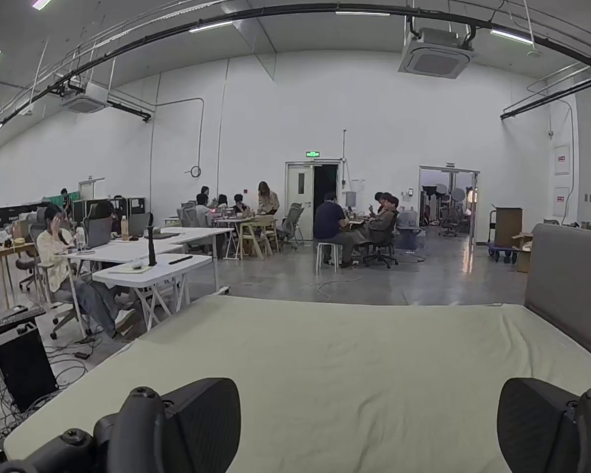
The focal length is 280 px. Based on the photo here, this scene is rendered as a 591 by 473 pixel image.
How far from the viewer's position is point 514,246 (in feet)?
14.009

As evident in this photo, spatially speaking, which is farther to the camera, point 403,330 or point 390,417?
point 403,330

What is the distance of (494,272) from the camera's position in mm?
3945

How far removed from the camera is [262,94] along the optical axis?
23.779 feet

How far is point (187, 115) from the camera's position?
7790 mm

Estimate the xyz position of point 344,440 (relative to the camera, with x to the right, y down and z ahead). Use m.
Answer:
(0.093, 0.505, 0.576)

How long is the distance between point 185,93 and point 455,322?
9142 millimetres

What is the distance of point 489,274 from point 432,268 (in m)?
1.013

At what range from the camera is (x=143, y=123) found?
816.4 cm

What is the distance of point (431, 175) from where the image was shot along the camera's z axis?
691.9 centimetres

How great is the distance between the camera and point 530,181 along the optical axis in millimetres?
5857

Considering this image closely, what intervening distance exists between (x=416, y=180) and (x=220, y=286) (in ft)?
17.966

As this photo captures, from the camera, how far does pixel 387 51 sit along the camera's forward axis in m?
6.365

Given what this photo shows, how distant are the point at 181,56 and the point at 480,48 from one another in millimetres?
8049

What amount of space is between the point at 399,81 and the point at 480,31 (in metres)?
2.547

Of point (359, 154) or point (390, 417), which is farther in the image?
point (359, 154)

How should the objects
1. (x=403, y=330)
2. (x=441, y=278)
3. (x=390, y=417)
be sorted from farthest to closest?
(x=441, y=278) → (x=403, y=330) → (x=390, y=417)

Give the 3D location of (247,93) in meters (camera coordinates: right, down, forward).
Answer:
(-1.517, -3.944, 7.339)

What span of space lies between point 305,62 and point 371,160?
3.334 meters

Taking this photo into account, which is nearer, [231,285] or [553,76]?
[231,285]

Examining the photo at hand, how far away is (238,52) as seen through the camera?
6.950 meters

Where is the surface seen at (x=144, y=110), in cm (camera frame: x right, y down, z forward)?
(-512.3, -402.3, 803.2)

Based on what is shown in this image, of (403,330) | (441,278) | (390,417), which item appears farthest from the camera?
(441,278)
